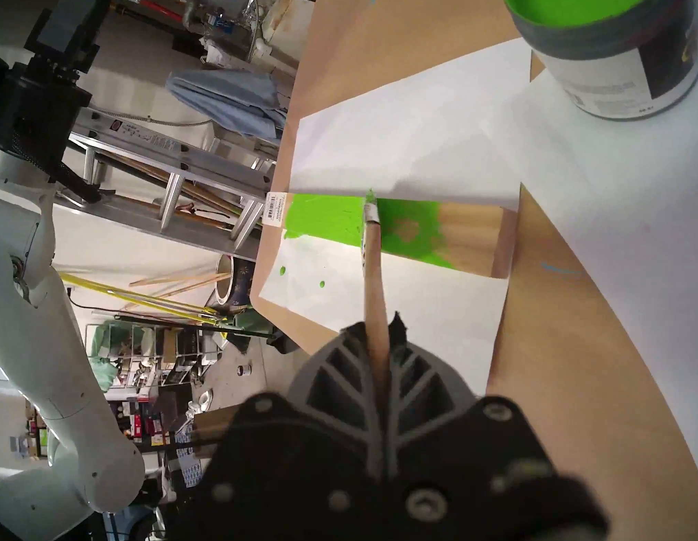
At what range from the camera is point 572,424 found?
5.69 inches

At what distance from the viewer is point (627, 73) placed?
0.312 feet

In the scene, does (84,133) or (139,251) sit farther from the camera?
(139,251)

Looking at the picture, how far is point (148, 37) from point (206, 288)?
1715mm

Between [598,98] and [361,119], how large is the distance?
209mm

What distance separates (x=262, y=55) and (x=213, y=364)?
106.60 inches

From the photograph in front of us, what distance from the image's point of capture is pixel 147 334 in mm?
2772

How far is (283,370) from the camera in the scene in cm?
206.6

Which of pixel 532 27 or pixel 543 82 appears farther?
pixel 543 82

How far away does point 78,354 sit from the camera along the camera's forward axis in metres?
0.349

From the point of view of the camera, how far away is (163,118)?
1327 millimetres

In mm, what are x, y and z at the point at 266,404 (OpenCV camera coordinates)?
(-20, 32, 81)

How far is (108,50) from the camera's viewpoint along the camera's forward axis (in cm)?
112.6

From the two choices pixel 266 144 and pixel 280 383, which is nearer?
pixel 266 144

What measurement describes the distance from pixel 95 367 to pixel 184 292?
3.340 feet

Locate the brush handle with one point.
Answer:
[374, 275]

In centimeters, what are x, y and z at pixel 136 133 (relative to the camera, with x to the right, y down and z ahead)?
(-71.9, -45.2, 105.1)

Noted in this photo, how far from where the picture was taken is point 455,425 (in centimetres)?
7.1
